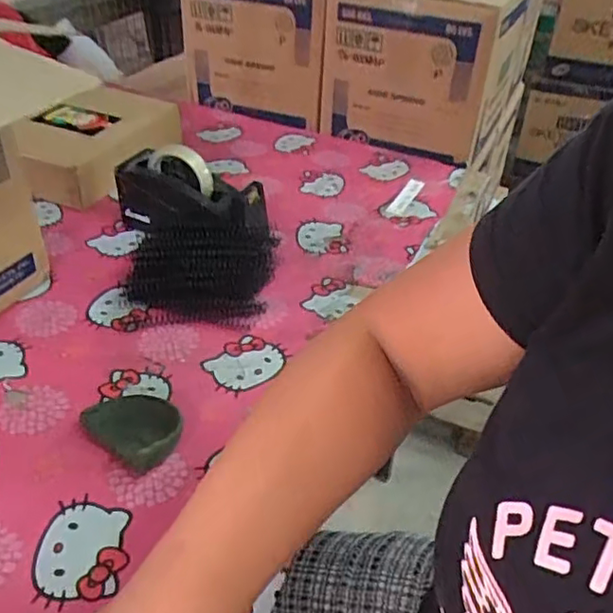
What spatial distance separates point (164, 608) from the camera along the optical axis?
29.6 centimetres

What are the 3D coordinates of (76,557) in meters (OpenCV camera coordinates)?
(-0.184, 0.200, 0.482)

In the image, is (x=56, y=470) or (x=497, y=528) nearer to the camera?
(x=497, y=528)

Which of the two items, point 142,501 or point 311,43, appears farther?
point 311,43

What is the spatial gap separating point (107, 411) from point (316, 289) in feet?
1.00

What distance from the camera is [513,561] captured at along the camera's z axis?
0.785ft

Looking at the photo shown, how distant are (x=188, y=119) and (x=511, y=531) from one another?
3.043ft

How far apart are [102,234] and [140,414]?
0.34 metres

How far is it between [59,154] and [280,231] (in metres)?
0.37

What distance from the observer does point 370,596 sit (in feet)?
1.67

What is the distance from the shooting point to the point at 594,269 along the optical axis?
0.779ft

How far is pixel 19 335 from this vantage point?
660 mm

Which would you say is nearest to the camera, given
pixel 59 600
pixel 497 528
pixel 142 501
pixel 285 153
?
pixel 497 528

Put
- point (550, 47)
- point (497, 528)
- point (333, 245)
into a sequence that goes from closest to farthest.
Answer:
point (497, 528), point (333, 245), point (550, 47)

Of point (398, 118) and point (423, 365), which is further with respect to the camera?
point (398, 118)

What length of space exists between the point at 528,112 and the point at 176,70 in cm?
135.6

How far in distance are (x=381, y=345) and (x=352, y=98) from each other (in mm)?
815

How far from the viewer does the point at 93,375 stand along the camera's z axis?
2.056ft

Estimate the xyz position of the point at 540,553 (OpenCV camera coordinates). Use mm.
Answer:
(89, 94, 232)

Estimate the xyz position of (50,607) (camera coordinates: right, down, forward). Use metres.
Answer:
(-0.191, 0.225, 0.450)

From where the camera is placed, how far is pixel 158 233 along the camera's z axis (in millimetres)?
744

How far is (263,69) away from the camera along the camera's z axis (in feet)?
3.51

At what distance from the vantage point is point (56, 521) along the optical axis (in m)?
0.50
